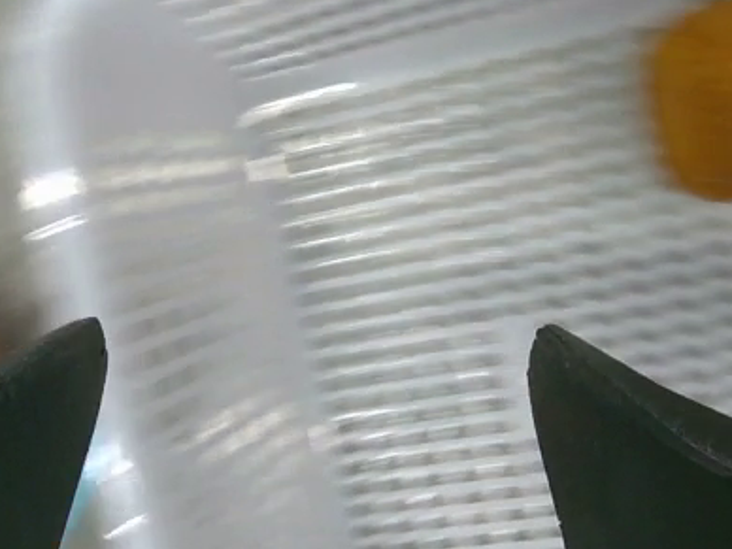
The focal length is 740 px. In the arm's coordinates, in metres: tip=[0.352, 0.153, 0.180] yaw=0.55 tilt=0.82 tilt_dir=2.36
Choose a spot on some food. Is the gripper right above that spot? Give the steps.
Food: pixel (719, 66)
Where the gripper would land: (427, 261)
Gap right in the image ≈ 0.098 m
Gap up in the image ≈ 0.068 m
Image right, in the arm's axes = (cos(yaw), sin(yaw)) = (cos(0.55), sin(0.55)) = (0.853, 0.523)
Image up, in the arm's axes = (-sin(yaw), cos(yaw)) = (-0.523, 0.853)
Move = gap right * image right + gap up * image up = 0.098 * (0.853, 0.523) + 0.068 * (-0.523, 0.853) = (0.048, 0.109) m
New position = tip + move = (0.352, 0.153) + (0.048, 0.109) = (0.400, 0.262) m
Length of the move = sqrt(0.048^2 + 0.109^2) = 0.119 m
Lined up (within 0.02 m)? 0.119 >= 0.02, so no
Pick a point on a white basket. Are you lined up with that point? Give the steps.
White basket: pixel (336, 151)
Where the gripper would land: (427, 261)
Gap right in the image ≈ -0.038 m
Gap up in the image ≈ 0.045 m
Image right, in the arm's axes = (cos(yaw), sin(yaw)) = (cos(0.55), sin(0.55)) = (0.853, 0.523)
Image up, in the arm's axes = (-sin(yaw), cos(yaw)) = (-0.523, 0.853)
Move = gap right * image right + gap up * image up = -0.038 * (0.853, 0.523) + 0.045 * (-0.523, 0.853) = (-0.056, 0.019) m
New position = tip + move = (0.352, 0.153) + (-0.056, 0.019) = (0.296, 0.172) m
Length of the move = sqrt((-0.056)^2 + 0.019^2) = 0.059 m
Lined up (within 0.02 m)? 0.059 >= 0.02, so no
